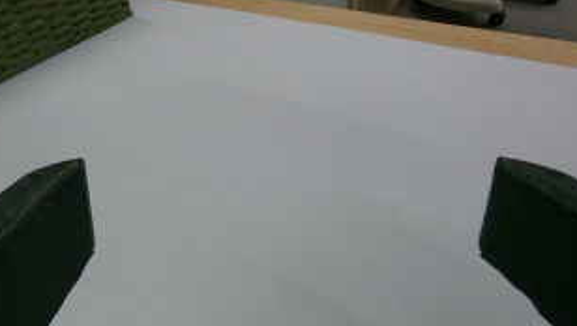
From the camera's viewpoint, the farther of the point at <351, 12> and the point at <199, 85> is the point at <351, 12>.
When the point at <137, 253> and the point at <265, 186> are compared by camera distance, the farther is the point at <265, 186>.
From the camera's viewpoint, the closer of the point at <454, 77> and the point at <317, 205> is the point at <317, 205>.
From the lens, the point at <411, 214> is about 0.251 m away.
